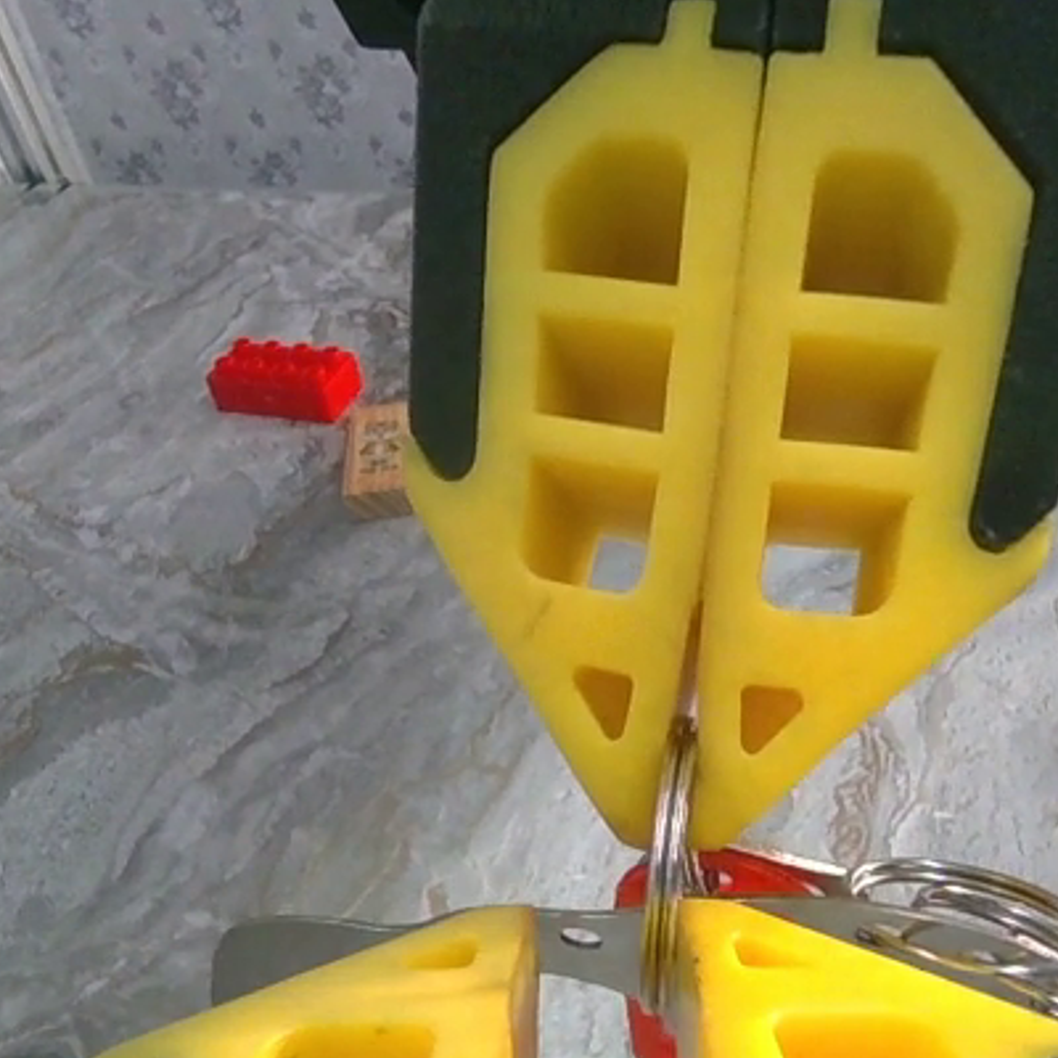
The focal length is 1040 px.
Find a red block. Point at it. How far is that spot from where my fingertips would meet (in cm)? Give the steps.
Where the fingertips would meet: at (598, 961), depth ≈ 9.3 cm
Red block: at (268, 376), depth ≈ 47.2 cm
Ahead = object depth - fingertip depth = 47.2 - 9.3 = 37.9 cm
Right of the fingertips ≈ -14.5 cm
Down from the fingertips ≈ -12.3 cm
Straight-line distance = √(ahead² + right² + down²) = √(37.9² + (-14.5)² + (-12.3)²) = 42.4 cm
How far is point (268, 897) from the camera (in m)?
0.303
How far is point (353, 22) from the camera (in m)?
0.110
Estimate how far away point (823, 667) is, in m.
0.084
